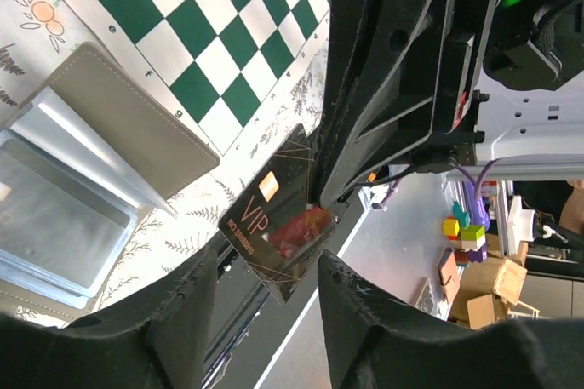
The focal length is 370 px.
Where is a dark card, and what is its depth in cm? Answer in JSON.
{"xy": [26, 208], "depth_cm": 20.2}
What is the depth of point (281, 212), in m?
0.152
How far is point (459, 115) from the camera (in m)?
0.189
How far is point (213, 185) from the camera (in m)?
0.321
